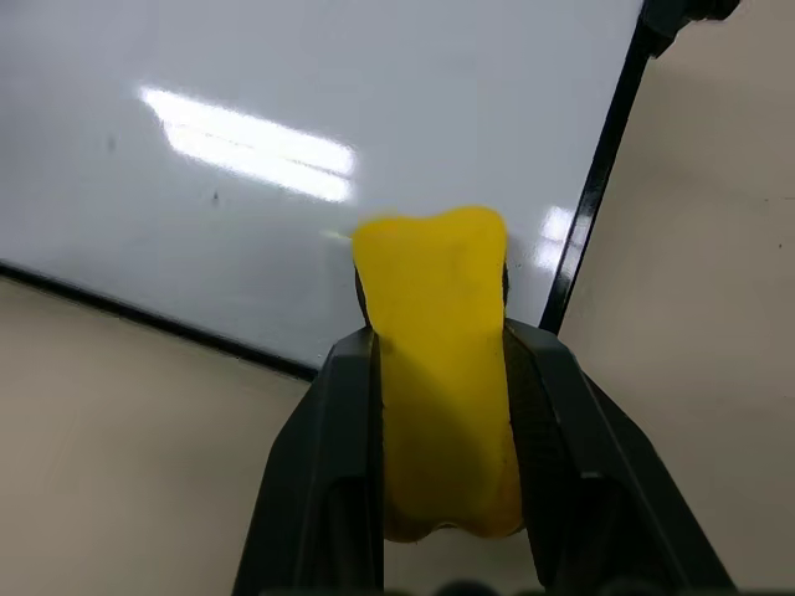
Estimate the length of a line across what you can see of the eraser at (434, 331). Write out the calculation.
Real span ≈ 6.0 cm
Edge pixels: (427, 217), (446, 525)
Span in the image = √((446 - 427)² + (525 - 217)²) = 309 px
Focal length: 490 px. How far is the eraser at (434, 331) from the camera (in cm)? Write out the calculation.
Depth = focal length · real span / span in the image = 490 · 6.0 / 309 = 9.5 cm
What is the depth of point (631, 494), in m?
0.060
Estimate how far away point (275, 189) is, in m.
0.124
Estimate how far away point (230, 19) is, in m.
0.127
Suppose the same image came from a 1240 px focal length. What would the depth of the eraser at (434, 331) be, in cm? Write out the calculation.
Depth = focal length · real span / span in the image = 1240 · 6.0 / 309 = 24.1 cm
